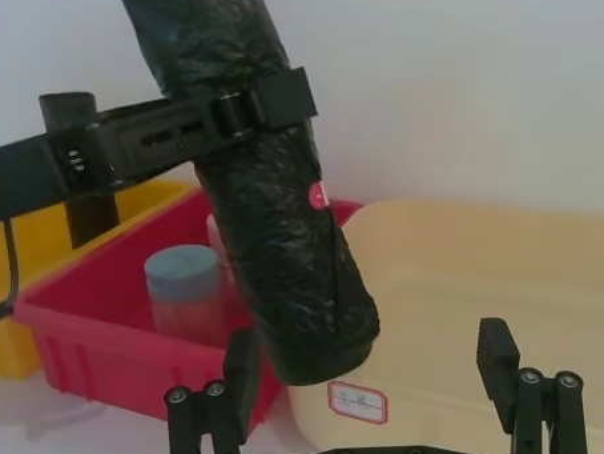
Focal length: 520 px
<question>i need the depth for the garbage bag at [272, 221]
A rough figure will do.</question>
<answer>0.19 m</answer>
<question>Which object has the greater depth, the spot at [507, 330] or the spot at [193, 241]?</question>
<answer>the spot at [193, 241]</answer>
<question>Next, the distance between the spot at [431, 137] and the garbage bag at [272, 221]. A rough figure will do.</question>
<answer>0.30 m</answer>
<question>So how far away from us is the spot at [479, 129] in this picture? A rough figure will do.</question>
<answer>0.44 m</answer>
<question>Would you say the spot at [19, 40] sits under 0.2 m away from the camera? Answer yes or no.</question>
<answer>no</answer>
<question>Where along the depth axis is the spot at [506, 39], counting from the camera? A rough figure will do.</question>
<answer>0.40 m</answer>
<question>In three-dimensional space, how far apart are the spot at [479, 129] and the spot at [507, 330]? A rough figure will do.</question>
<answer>0.31 m</answer>
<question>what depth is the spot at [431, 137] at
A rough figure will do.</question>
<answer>0.45 m</answer>
